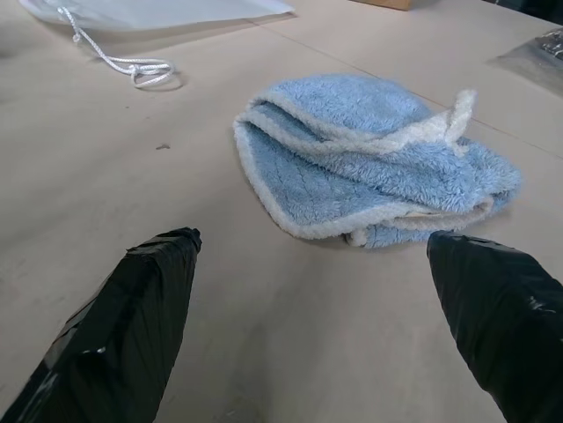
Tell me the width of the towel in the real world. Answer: 15.9 cm
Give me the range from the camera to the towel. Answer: 18.1 cm
